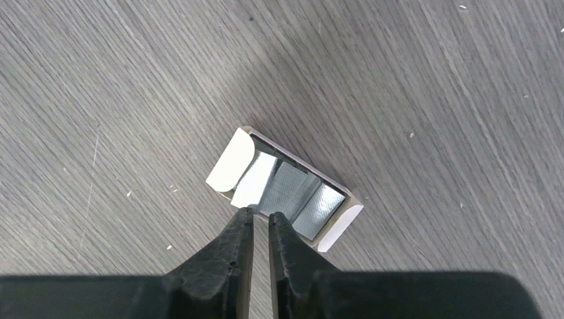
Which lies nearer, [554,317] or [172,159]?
[172,159]

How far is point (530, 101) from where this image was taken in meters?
0.156

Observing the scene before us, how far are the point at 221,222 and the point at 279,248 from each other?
3.20 inches

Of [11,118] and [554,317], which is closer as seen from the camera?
[11,118]

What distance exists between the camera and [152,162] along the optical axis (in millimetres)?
164

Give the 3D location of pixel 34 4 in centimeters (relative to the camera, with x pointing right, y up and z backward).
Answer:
(-10.4, 6.5, -14.3)

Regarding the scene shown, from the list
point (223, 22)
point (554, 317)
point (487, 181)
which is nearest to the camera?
point (223, 22)

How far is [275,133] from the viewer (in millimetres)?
159

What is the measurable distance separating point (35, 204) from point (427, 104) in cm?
19.6

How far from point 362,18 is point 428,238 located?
0.360 feet

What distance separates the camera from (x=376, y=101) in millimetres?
156

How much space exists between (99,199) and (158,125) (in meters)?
0.051

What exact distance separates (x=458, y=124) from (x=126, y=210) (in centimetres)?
16.2

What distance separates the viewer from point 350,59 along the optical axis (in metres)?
0.150

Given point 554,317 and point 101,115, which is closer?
point 101,115

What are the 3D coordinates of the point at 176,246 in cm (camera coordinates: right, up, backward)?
(-5.5, -4.6, -17.7)

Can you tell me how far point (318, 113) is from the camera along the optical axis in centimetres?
15.7

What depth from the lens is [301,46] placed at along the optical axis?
0.487ft

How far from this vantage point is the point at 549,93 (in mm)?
155

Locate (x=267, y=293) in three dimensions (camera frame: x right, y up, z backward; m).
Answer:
(-0.008, -0.073, -0.186)

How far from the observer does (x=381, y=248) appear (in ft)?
0.582

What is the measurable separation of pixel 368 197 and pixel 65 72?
0.150 m

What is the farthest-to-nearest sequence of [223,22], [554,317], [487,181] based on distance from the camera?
[554,317]
[487,181]
[223,22]
